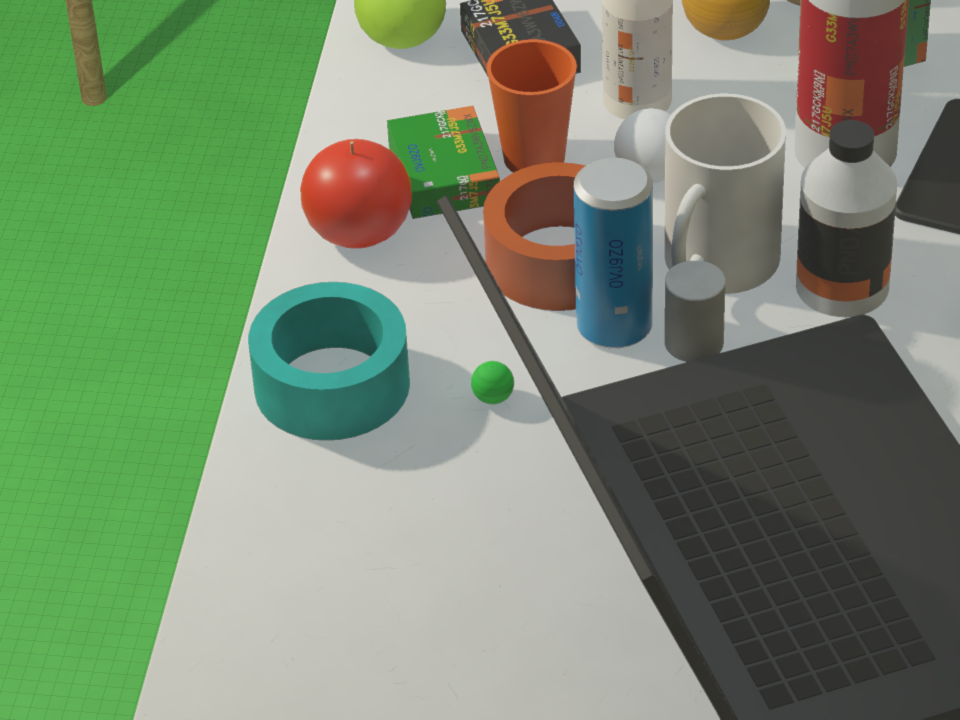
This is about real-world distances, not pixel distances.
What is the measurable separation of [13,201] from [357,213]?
3.711ft

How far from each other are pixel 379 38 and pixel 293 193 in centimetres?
16.9

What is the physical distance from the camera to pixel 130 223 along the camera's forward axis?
313.8 cm

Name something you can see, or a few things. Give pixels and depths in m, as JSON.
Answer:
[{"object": "ball", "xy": [492, 382], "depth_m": 2.023}, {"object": "cylinder", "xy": [694, 310], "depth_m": 2.032}]

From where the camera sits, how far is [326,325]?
2075mm

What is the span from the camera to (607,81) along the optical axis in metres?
2.252

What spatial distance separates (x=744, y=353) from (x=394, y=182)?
280 millimetres

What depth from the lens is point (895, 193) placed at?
6.707ft

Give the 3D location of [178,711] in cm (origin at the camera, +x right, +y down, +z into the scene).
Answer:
(-18.6, 21.7, 185.5)

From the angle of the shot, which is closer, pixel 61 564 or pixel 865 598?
pixel 865 598

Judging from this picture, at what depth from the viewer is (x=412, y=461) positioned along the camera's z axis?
2006 millimetres

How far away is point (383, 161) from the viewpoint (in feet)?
6.984

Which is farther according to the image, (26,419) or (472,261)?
(26,419)

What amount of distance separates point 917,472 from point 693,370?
0.572 ft

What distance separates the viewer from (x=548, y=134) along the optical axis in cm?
218.5

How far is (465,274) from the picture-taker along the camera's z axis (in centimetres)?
214.1

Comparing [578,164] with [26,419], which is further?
[26,419]

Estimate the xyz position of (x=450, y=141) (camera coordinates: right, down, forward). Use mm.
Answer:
(-22, -161, 2209)
